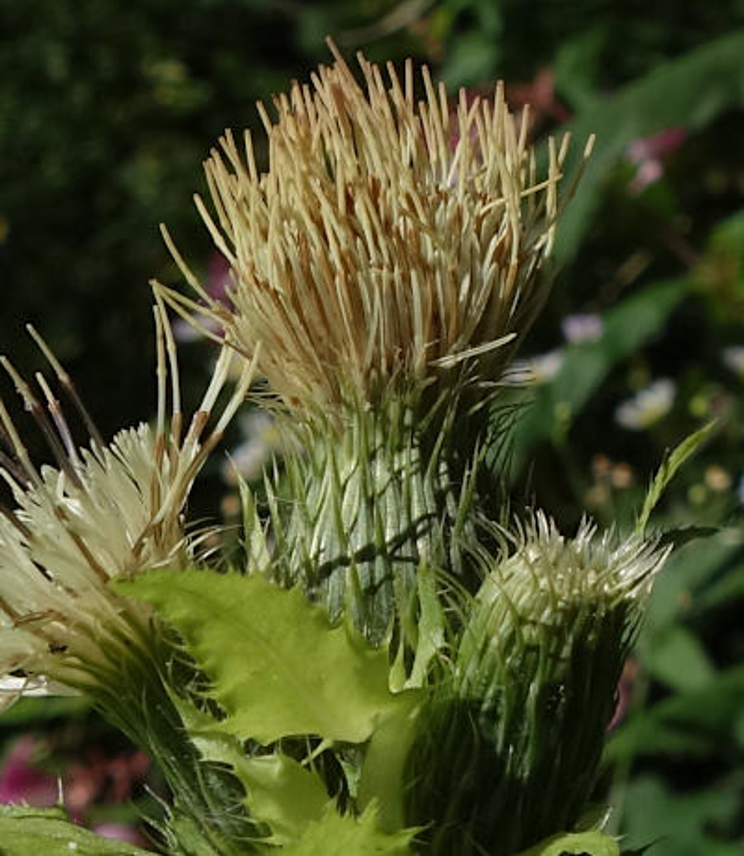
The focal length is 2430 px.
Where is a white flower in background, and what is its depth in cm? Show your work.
Position in the image: (648, 406)
Edges: (622, 425), (676, 386)
Apparent size = √((676 − 622)² + (425 − 386)²) = 67 px
Physical size ≈ 1.7 cm
Depth = focal length × physical size / apparent size = 2430 × 1.7 / 67 = 61.7 cm
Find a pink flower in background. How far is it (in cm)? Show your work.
Position in the image: (651, 155)
Edges: (631, 190), (674, 129)
Apparent size = √((674 − 631)² + (190 − 129)²) = 75 px
Physical size ≈ 2.0 cm
Depth = focal length × physical size / apparent size = 2430 × 2.0 / 75 = 64.8 cm
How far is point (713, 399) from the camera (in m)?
0.615
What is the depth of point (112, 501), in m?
0.321
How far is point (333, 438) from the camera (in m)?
0.326
